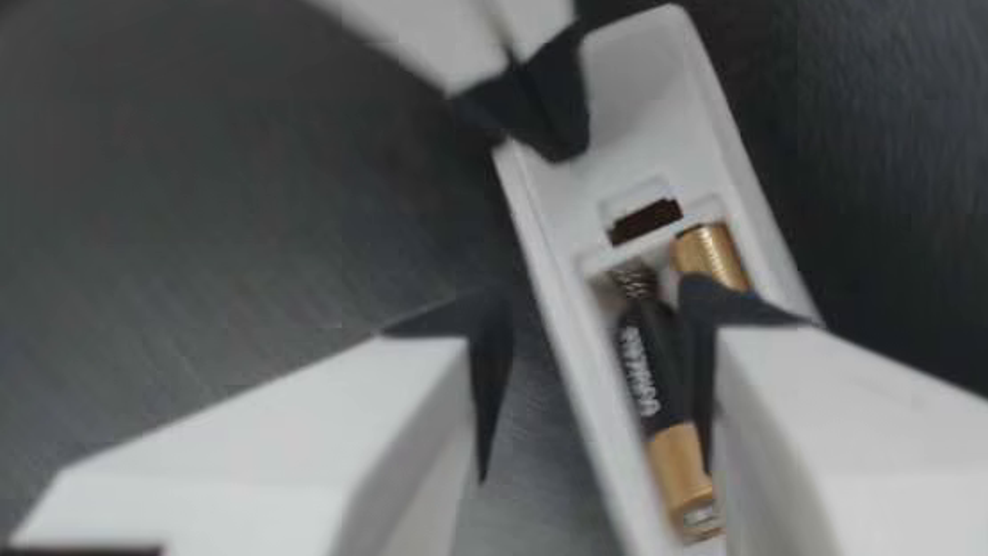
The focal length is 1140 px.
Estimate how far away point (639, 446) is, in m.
0.213
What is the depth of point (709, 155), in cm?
22.2
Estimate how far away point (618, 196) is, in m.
0.227
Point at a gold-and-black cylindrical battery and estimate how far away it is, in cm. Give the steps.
Position in the image: (702, 250)
Endpoints: (684, 274), (737, 252)
Span in pixels = √((737 - 684)² + (274 - 252)²) = 57 px
True span ≈ 1.1 cm
Depth = focal length · true span / span in pixels = 1140 · 1.1 / 57 = 22.0 cm
